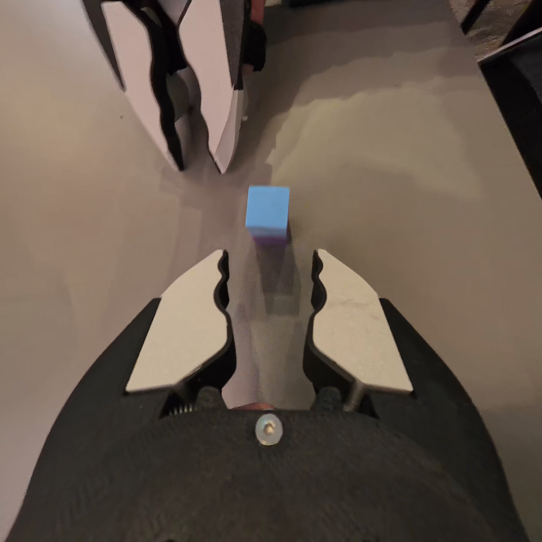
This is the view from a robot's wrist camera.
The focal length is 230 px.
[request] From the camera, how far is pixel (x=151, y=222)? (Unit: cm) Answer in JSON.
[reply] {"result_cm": 19.0}
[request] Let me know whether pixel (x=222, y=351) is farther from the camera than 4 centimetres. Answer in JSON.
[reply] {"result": true}
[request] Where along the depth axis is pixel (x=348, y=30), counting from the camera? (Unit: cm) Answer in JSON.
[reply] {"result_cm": 20.4}
